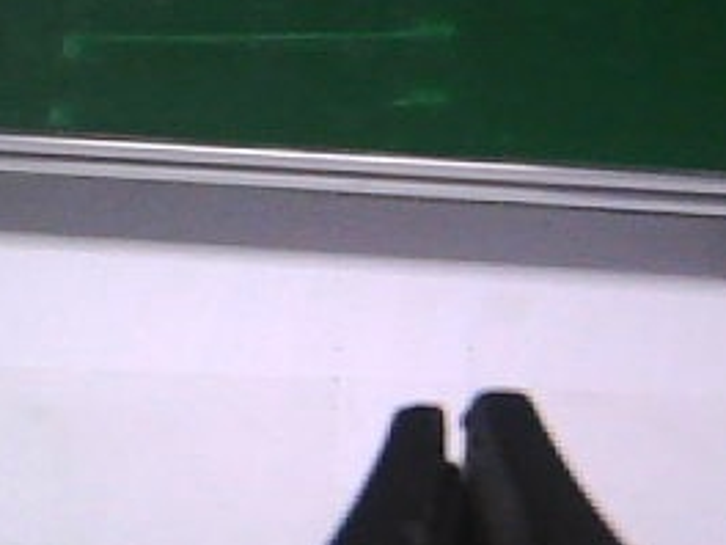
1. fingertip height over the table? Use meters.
The tips are 0.198 meters up.
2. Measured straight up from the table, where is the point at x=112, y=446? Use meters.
It's 0.000 meters up.
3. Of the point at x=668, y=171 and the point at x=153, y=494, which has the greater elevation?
The point at x=668, y=171 is higher.
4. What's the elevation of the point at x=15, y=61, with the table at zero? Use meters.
Its height is 0.071 meters.
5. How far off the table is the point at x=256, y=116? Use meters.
It's 0.071 meters up.
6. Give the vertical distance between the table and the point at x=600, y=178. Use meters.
It's 0.069 meters up.
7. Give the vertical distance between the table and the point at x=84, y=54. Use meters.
It's 0.071 meters up.
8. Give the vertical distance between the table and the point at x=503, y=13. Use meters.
It's 0.071 meters up.
